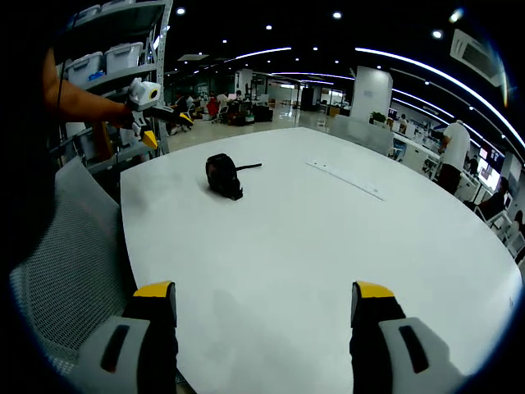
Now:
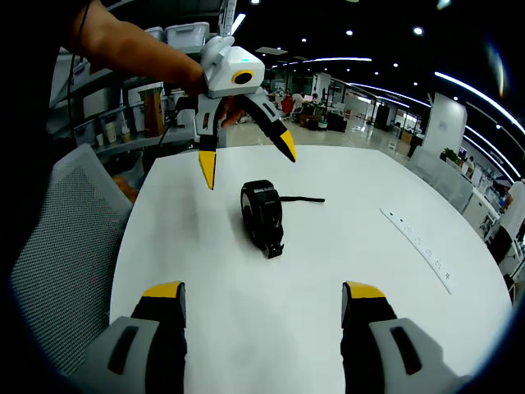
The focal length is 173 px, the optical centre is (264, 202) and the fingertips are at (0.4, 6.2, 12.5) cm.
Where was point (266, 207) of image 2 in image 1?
[226, 166]
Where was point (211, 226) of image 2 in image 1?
[189, 197]
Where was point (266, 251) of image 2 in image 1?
[232, 197]
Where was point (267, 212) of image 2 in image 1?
[227, 170]
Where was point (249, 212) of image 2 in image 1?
[216, 173]
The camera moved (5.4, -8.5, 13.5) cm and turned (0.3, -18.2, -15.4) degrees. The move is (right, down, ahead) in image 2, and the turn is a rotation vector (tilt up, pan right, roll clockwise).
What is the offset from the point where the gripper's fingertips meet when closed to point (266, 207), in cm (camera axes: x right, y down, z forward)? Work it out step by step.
Same point in image 1: (226, 166)
Lens distortion: small
Corrected for the turn = (226, 166) rotated by (-0.3, 18.2, 15.4) degrees = (292, 166)
Shift in y = 166 - 207 = -41 px
Pixels from centre = 166 - 202 = -36 px
Depth = (focal length * move down - pixels from centre * move ahead) / shift = (173 * (-8.5) - (-36) * 13.5) / (-41) = (-1470.5 - (-486)) / (-41) = -984.5 / (-41) = 24.0 cm
Right of the camera = (x - centre x) * depth / focal length = (266 - 264) * 24.0 / 173 = 0.3 cm
Down from the camera = (y - centre y) * depth / focal length = (207 - 202) * 24.0 / 173 = 0.7 cm
Offset = (right, down, depth) - fingertips = (0.3, 0.7, 24.0) - (0.4, 6.2, 12.5) = (-0.1, -5.5, 11.5) cm
Between the fingers? no
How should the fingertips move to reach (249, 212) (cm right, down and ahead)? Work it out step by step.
Same point in image 1: (216, 173)
Lens distortion: small
Corrected for the turn = (216, 173) rotated by (-0.3, 18.2, 15.4) degrees = (280, 171)
Shift in y = 171 - 212 = -41 px
Pixels from centre = 171 - 202 = -31 px
Depth = (focal length * move down - pixels from centre * move ahead) / shift = (173 * (-8.5) - (-31) * 13.5) / (-41) = (-1470.5 - (-418.5)) / (-41) = -1052 / (-41) = 25.7 cm
Right of the camera = (x - centre x) * depth / focal length = (249 - 264) * 25.7 / 173 = -2.2 cm
Down from the camera = (y - centre y) * depth / focal length = (212 - 202) * 25.7 / 173 = 1.5 cm
Offset = (right, down, depth) - fingertips = (-2.2, 1.5, 25.7) - (0.4, 6.2, 12.5) = (-2.6, -4.7, 13.2) cm
Between the fingers? no
